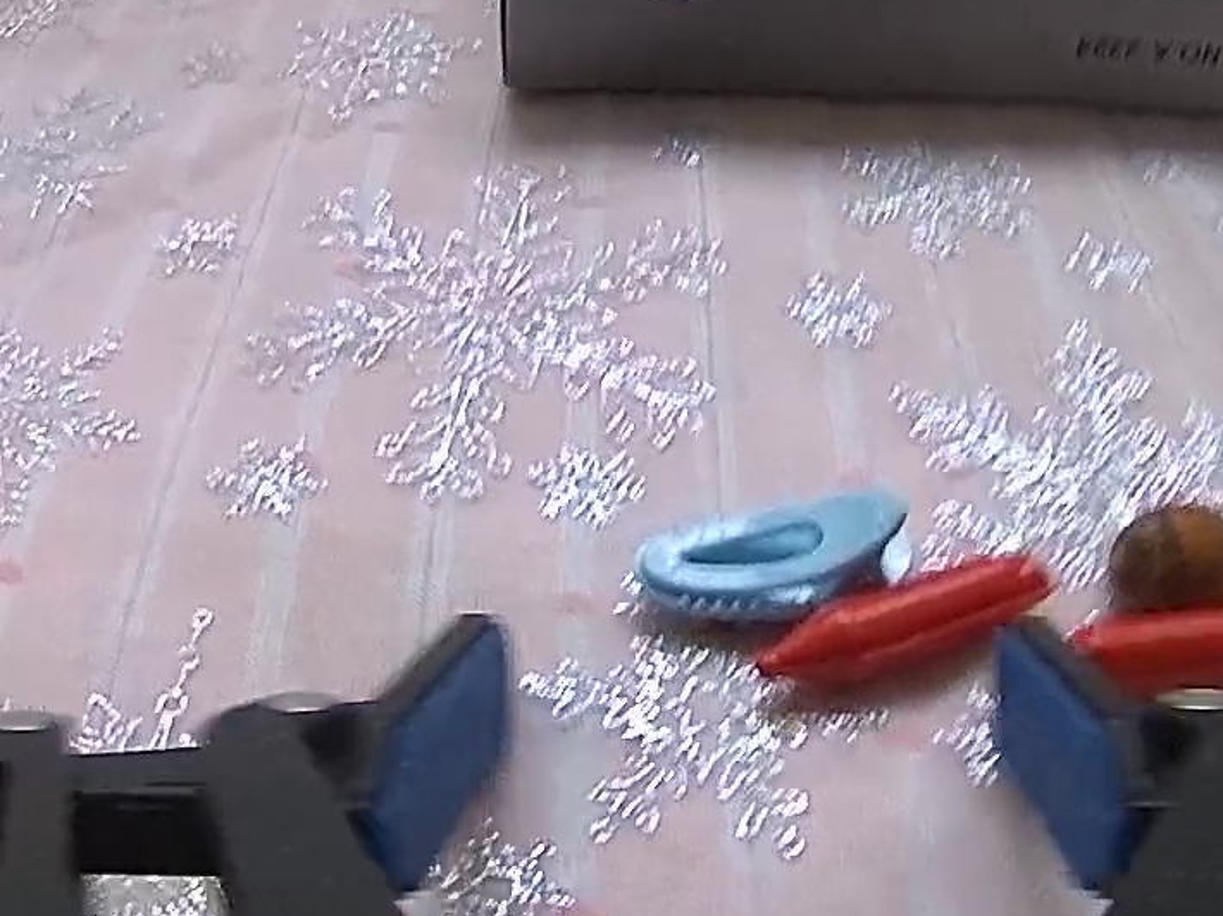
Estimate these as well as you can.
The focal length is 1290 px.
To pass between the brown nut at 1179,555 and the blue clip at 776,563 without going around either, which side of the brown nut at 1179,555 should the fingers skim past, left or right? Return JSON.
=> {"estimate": "left"}
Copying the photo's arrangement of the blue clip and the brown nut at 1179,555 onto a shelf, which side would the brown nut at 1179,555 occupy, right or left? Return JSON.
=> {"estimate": "right"}
